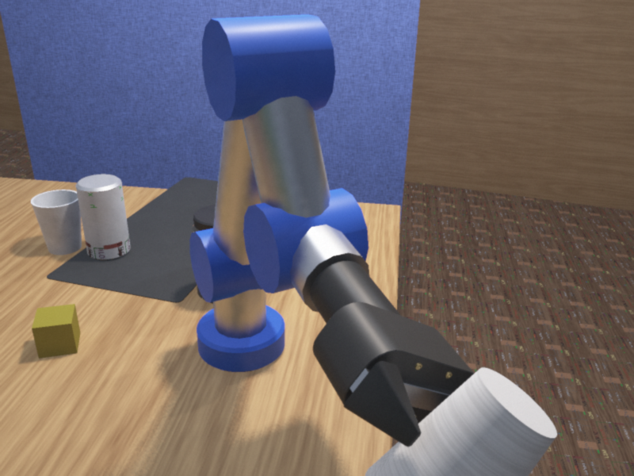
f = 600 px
Compared with the spot at pixel 632,343, is the cup seen at 59,220 farther from the camera? Return a boolean. Answer: False
depth of the can seen at 103,216
A rough figure will do. Reply in plain English. Answer: Close to 90 centimetres.
What's the straight distance from the can seen at 103,216 over to the cube seen at 56,331? A rough figure will do. Reply in plain English. Answer: It comes to 24 centimetres.
How far away from the viewer does the spot at pixel 437,285 sit? A rough figure will do. Reply in plain English. Answer: It's about 264 centimetres away.
Tell me which of the spot at pixel 555,361 and the cube seen at 56,331 sits nearer to the lens. Reply in plain English. Answer: It's the cube seen at 56,331.
Compute the depth of the spot at pixel 176,463 in camera coordinates. A rough figure will do. Reply in plain English. Answer: Approximately 58 centimetres.
